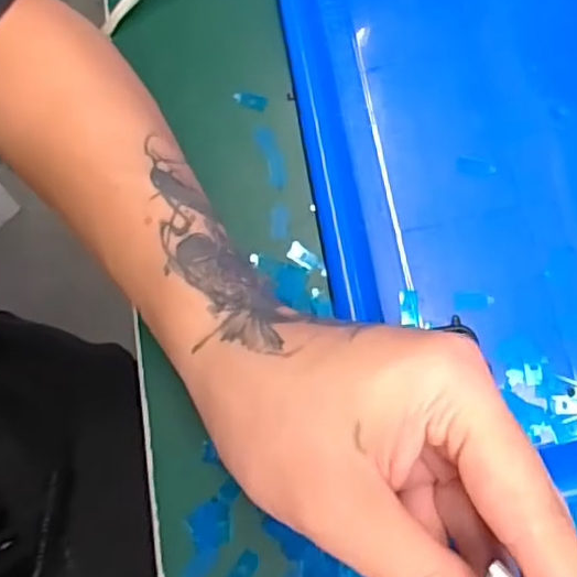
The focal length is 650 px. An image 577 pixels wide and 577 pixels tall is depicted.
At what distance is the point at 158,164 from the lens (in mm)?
249

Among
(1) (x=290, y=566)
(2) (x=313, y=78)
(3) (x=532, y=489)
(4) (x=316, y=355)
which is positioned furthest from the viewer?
(2) (x=313, y=78)

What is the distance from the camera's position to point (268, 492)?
7.50 inches

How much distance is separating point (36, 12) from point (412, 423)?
24.5 cm

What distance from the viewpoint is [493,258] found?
0.29 metres

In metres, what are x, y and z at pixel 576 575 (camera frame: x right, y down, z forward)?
(0.067, 0.065, 0.156)

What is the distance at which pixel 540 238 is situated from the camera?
29.3 centimetres

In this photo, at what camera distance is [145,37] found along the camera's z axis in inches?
13.66

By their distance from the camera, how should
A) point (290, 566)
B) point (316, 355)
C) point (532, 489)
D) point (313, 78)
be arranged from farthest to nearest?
point (313, 78) > point (290, 566) > point (316, 355) > point (532, 489)

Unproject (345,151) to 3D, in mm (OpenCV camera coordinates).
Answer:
(29, -68, 309)

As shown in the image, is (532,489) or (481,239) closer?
(532,489)

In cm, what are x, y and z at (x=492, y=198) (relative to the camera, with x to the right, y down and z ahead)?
(9.8, -4.4, 29.9)

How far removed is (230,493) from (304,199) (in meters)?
0.13

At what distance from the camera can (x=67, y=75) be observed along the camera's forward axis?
27.1 cm

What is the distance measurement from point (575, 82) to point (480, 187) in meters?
0.07

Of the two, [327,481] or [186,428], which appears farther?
[186,428]

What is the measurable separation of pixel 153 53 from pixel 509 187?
0.673 feet

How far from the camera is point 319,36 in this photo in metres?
0.33

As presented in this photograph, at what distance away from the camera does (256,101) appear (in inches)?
12.89

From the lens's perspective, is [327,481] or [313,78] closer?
[327,481]

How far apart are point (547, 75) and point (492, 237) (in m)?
0.09

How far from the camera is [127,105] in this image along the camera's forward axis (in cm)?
26.6
